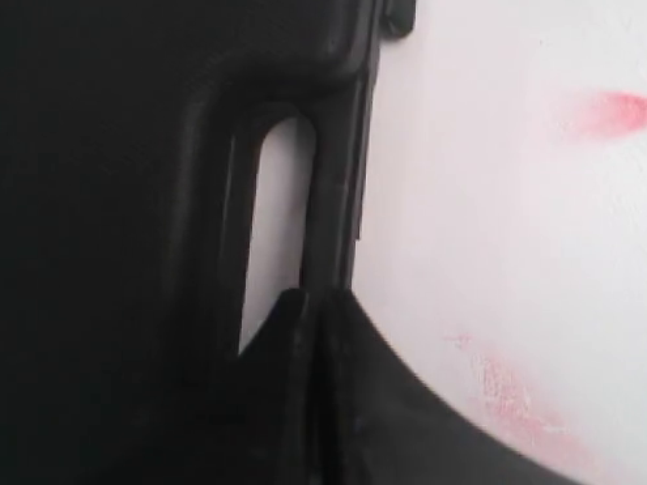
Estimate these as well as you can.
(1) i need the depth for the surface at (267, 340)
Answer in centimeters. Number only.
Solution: 9.6
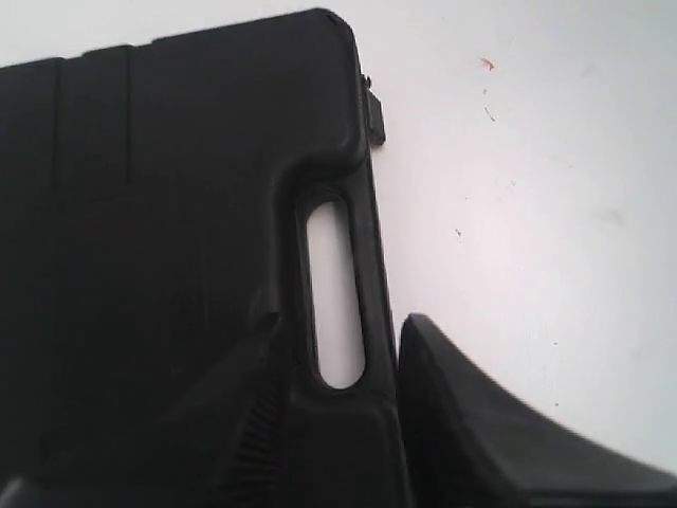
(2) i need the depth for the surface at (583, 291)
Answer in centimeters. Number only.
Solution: 26.9
